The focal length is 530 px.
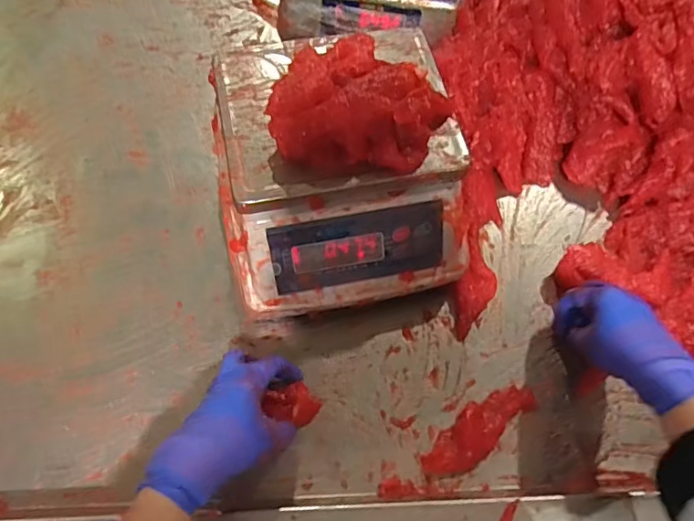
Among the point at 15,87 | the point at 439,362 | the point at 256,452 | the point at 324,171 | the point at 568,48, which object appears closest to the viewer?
the point at 256,452

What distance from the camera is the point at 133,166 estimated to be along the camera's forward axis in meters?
0.620

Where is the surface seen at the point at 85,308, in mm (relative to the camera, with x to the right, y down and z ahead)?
(-274, 50, 553)

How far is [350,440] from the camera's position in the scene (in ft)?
1.669

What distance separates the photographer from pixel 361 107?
41.9 cm

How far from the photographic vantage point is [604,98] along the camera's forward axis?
59.1cm

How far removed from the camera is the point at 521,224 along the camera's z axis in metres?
0.611

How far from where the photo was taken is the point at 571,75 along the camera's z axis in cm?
60.2

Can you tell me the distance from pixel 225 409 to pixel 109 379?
0.178 m

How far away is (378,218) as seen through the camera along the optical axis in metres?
0.485

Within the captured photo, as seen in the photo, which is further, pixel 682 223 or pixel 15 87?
pixel 15 87

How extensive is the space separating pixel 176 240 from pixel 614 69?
1.684 ft

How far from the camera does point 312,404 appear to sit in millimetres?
508

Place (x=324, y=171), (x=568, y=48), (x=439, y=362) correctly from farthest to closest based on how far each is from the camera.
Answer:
1. (x=568, y=48)
2. (x=439, y=362)
3. (x=324, y=171)

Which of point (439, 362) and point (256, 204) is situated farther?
point (439, 362)

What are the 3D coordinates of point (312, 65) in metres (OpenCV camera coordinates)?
(-0.028, -0.159, 0.431)

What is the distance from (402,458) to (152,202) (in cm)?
38.6

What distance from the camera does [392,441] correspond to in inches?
20.02

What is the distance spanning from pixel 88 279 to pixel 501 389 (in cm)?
44.8

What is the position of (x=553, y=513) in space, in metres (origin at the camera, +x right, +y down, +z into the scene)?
(0.178, 0.217, 0.455)

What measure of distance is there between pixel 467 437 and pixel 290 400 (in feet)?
0.563

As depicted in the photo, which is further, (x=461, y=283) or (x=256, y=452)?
(x=461, y=283)

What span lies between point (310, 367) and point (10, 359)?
0.985 ft
